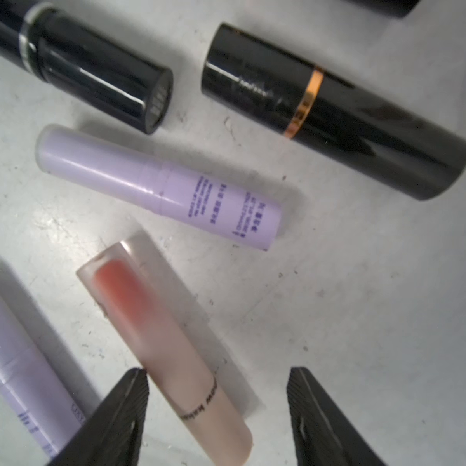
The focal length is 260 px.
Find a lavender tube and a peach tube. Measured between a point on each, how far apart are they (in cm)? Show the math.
Lavender tube: at (179, 193), depth ≈ 8.4 cm
Peach tube: at (148, 329), depth ≈ 9.3 cm
Gap across the image ≈ 4.6 cm
Depth gap = 9.3 - 8.4 = 0.9 cm
Straight-line distance = √(gap across the image² + depth gap²) = √(4.6² + 0.9²) = 4.7 cm
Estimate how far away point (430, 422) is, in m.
0.110
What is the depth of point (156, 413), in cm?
11.8
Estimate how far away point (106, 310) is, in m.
0.093
